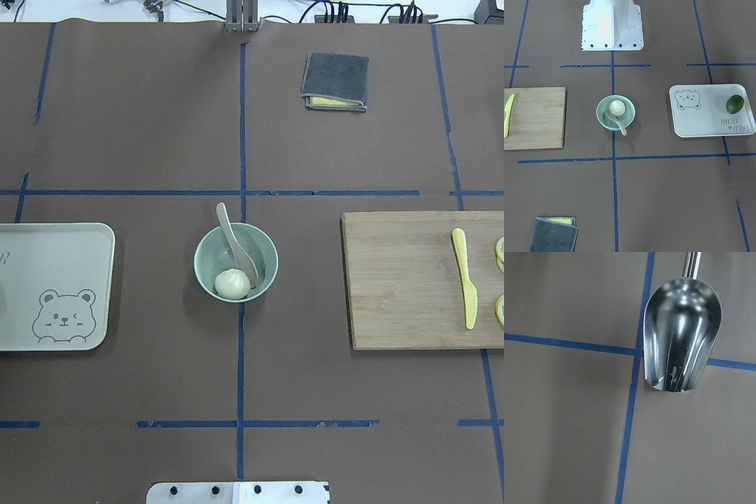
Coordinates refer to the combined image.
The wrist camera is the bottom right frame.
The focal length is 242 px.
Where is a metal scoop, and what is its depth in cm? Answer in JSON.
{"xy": [682, 338], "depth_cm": 31.8}
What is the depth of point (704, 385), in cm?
34.8
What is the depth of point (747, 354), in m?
0.346
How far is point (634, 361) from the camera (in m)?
0.353
